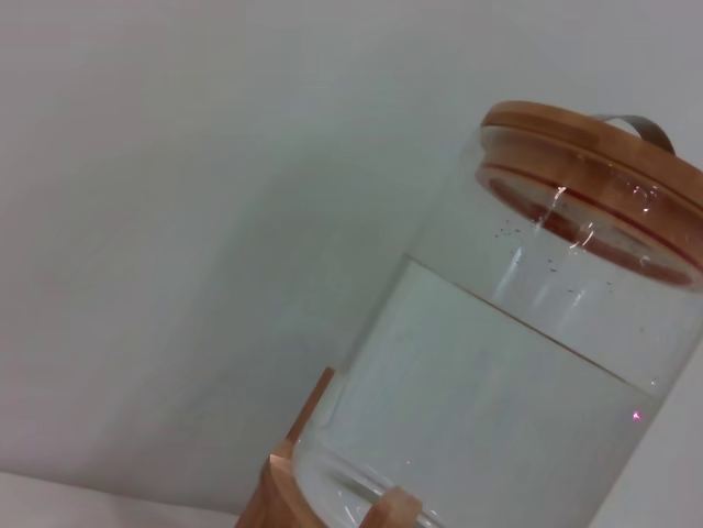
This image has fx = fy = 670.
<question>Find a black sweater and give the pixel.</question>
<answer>I don't see the black sweater anywhere in the frame.</answer>
